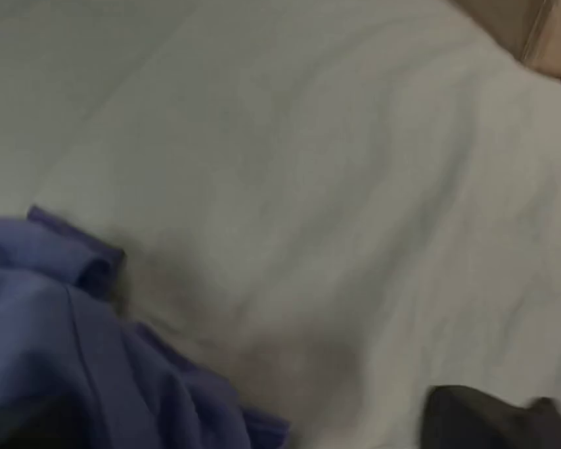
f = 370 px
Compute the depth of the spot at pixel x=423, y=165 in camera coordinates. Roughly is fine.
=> approx. 225 mm
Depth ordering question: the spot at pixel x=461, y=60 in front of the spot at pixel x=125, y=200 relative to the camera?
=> no
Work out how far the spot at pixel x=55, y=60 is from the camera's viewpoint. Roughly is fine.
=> approx. 284 mm
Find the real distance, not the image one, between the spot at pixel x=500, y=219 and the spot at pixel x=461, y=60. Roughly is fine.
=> approx. 212 mm
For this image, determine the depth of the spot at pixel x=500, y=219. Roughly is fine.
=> approx. 205 mm
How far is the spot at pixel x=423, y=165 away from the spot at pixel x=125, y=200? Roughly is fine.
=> approx. 180 mm
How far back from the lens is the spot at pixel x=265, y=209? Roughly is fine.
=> approx. 194 mm
